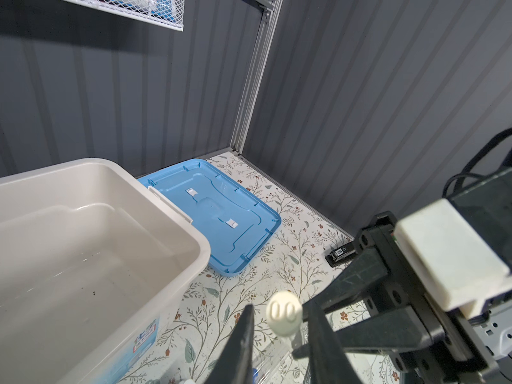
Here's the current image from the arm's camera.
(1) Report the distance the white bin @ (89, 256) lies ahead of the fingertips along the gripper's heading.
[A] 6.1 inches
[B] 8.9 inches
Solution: B
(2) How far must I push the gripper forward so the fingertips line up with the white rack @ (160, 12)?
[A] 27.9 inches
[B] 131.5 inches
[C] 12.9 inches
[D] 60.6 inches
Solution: C
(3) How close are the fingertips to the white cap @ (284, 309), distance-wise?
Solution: 0.5 inches
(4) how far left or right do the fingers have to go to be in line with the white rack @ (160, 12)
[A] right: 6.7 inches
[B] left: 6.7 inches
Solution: B
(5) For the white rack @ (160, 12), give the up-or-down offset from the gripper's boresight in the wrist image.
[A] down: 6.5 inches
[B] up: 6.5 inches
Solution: B
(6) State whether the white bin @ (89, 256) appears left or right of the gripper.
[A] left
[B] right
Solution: A
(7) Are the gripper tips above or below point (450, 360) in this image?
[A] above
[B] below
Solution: A
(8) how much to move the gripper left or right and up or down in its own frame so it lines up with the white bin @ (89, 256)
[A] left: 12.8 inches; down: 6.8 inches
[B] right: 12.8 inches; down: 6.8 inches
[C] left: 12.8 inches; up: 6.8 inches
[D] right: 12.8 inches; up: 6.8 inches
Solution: A
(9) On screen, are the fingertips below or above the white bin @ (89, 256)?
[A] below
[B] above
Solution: A
